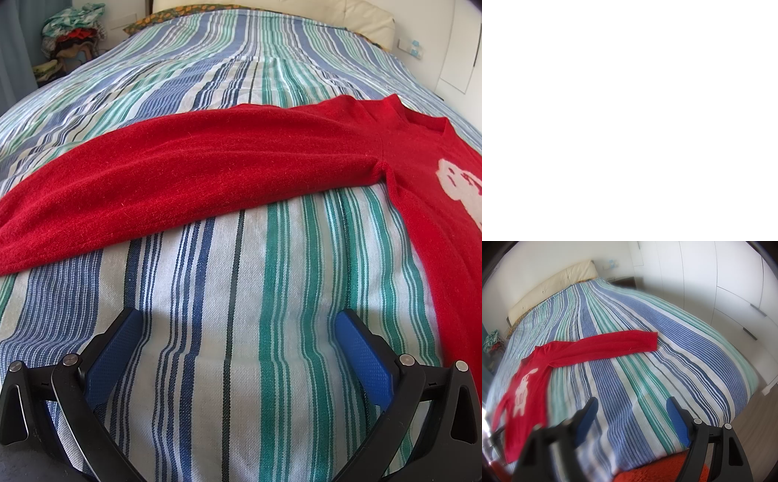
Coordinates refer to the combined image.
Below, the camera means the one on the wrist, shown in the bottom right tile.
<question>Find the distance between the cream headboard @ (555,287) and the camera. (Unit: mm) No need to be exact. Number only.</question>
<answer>1043</answer>
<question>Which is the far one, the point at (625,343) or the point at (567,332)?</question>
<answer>point at (567,332)</answer>
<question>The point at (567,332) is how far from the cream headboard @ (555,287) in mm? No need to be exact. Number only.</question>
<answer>1384</answer>
